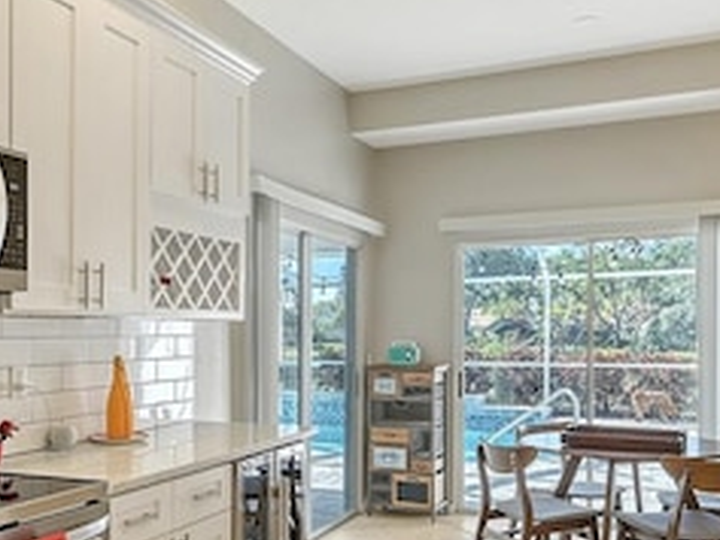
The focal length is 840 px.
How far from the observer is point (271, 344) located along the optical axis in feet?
14.8

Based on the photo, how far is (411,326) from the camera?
6.48 m

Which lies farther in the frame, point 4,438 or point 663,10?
point 663,10

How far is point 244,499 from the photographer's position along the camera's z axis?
302 cm

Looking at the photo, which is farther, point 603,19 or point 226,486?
point 603,19

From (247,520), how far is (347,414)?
121 inches

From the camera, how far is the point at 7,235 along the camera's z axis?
231 centimetres

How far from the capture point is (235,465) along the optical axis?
2966mm

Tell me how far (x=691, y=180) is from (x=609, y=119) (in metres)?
0.67

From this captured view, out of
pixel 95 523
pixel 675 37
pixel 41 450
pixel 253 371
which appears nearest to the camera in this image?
pixel 95 523

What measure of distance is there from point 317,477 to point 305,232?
1769mm

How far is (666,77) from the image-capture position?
5.44 m

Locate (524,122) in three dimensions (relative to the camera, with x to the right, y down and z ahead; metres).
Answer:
(1.07, -0.98, 5.96)

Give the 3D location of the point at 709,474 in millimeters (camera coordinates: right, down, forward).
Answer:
(1464, 887, 3718)

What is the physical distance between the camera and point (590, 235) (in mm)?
6092

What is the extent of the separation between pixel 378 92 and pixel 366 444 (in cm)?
251

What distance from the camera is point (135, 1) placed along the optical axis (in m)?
3.01

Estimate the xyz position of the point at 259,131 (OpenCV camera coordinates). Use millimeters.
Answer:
(-586, -761, 4741)

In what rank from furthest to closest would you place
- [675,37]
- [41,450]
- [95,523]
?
[675,37] > [41,450] > [95,523]

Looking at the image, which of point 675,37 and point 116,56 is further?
point 675,37

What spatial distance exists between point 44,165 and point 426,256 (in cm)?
420

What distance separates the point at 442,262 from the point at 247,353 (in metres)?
2.41

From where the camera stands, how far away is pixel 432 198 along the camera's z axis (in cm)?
649
